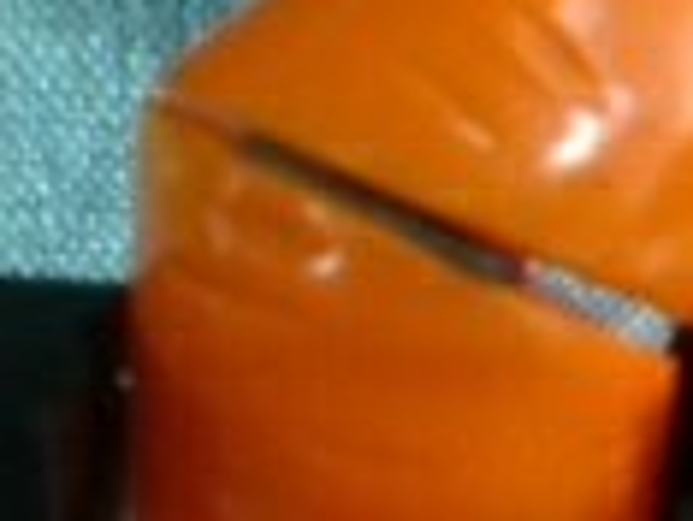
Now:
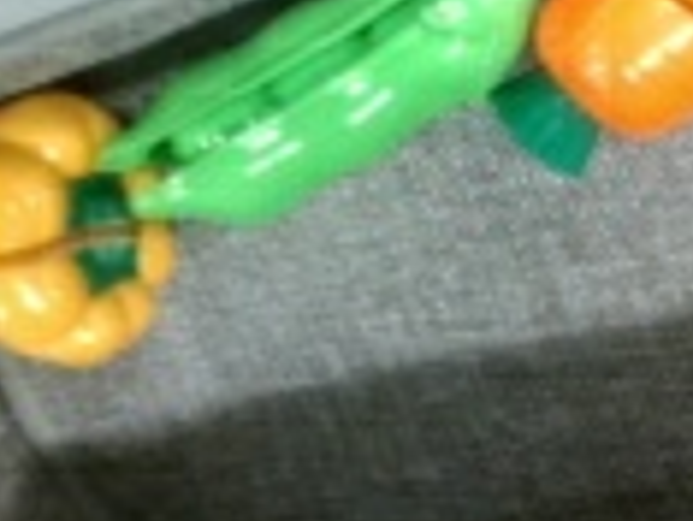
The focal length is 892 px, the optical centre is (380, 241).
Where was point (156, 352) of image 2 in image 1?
out of view
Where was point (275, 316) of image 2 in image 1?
out of view
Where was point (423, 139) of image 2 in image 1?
out of view
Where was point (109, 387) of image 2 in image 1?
out of view
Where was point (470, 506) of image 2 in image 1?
out of view
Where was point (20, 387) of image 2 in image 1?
out of view
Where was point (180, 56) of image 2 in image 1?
out of view
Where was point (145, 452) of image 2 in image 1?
out of view
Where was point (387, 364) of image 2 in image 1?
out of view
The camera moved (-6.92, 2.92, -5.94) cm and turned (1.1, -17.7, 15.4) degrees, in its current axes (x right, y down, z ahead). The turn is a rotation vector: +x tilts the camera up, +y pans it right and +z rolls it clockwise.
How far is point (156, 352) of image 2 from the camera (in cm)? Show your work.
In image 1: out of view, so can't triangulate
Depth by eye ≈ 22.1 cm
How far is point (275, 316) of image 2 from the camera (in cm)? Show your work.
In image 1: out of view, so can't triangulate
Depth by eye ≈ 21.3 cm
